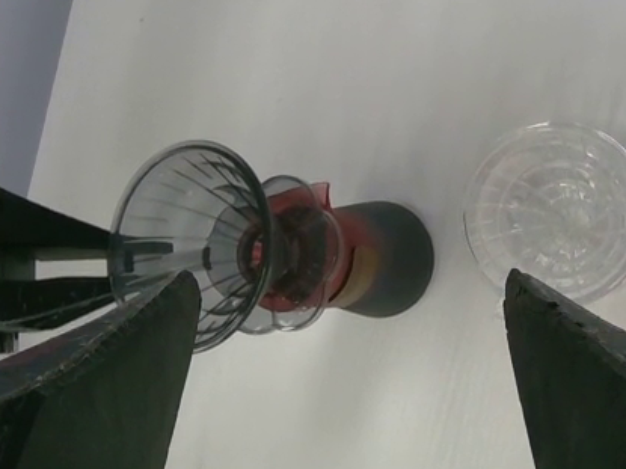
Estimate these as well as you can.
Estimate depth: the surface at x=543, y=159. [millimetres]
The camera is 398 millimetres from the surface at x=543, y=159.
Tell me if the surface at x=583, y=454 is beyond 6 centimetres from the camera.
yes
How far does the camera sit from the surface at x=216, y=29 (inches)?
23.6 inches or so.
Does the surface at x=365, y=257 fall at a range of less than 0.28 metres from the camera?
no
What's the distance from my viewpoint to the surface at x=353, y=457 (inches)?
It's 18.5 inches away.
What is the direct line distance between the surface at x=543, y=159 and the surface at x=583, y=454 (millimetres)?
Approximately 335 millimetres.
